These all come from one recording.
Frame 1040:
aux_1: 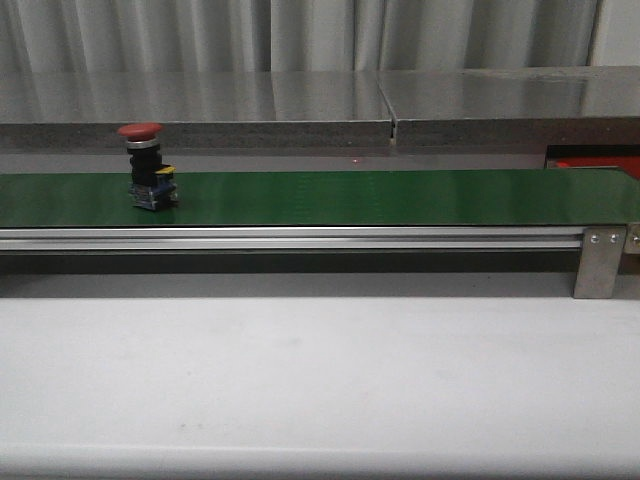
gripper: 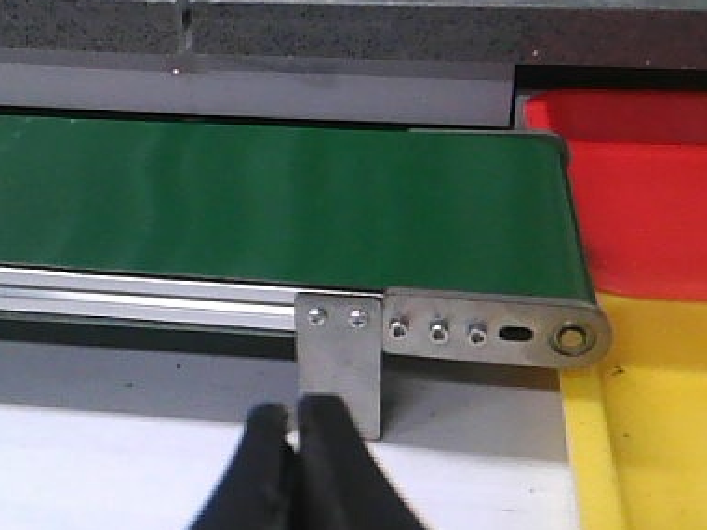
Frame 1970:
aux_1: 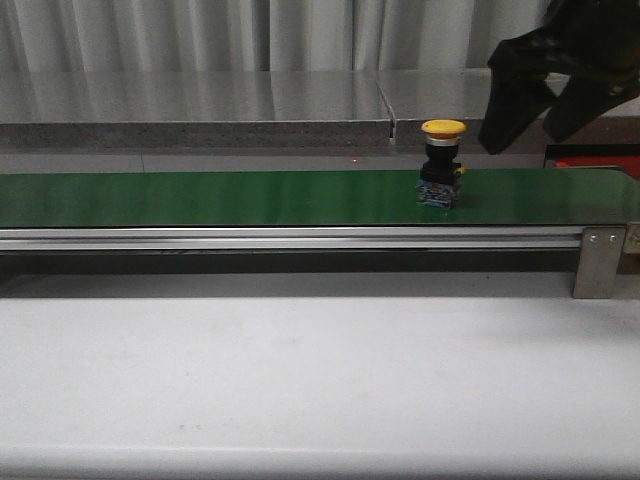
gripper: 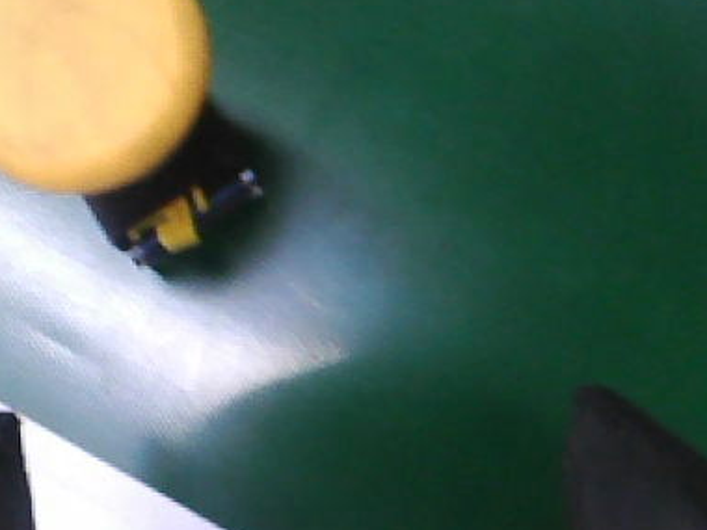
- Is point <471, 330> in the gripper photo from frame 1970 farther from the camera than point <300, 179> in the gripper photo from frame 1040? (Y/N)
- N
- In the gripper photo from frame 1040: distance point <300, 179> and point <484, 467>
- About 15.2 centimeters
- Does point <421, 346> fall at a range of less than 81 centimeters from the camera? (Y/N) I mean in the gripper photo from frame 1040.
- Y
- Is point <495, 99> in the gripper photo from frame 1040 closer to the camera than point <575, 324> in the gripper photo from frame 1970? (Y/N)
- N
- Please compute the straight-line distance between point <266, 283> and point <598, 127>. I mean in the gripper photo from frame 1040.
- About 35.2 centimeters
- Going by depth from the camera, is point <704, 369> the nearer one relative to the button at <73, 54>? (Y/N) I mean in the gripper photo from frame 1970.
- N
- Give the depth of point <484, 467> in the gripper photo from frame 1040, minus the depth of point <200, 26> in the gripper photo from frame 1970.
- 25.1 centimeters
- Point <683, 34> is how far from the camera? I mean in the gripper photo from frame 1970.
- About 20.2 centimeters
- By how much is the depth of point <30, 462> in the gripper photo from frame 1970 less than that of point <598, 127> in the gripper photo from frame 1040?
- 36.8 centimeters
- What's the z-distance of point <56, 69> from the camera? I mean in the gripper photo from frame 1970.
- About 10.9 centimeters
